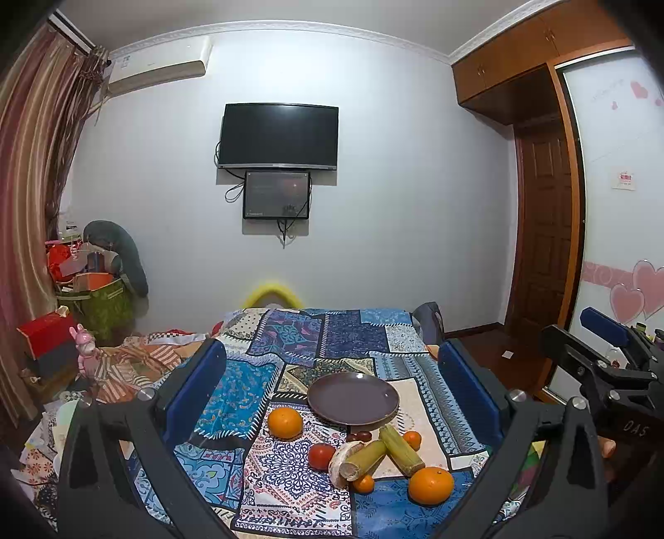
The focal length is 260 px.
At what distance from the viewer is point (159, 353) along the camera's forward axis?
786mm

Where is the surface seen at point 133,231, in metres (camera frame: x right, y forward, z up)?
(-1.324, 1.303, 0.241)

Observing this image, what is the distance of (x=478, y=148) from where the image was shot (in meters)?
1.750

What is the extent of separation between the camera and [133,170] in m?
1.236

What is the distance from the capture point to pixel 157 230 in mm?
1351

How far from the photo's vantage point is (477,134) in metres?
1.729

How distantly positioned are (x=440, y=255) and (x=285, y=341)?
1485mm

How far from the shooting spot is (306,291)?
1638mm

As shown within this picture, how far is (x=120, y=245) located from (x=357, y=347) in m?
1.490

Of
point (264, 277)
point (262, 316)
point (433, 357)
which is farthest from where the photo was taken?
point (264, 277)

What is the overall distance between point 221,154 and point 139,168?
630mm

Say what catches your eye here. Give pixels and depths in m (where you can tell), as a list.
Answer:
- large orange (429, 484)
- tomato (321, 455): 0.305 m
- dark purple plate (352, 400): 0.491 m

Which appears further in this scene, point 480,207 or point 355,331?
point 480,207

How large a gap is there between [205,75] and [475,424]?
2.031 m

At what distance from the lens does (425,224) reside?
1.742 meters

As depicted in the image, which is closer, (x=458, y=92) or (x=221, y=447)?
(x=221, y=447)

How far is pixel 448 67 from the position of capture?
1.568 m

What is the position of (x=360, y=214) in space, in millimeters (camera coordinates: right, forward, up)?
(180, 1628, 340)
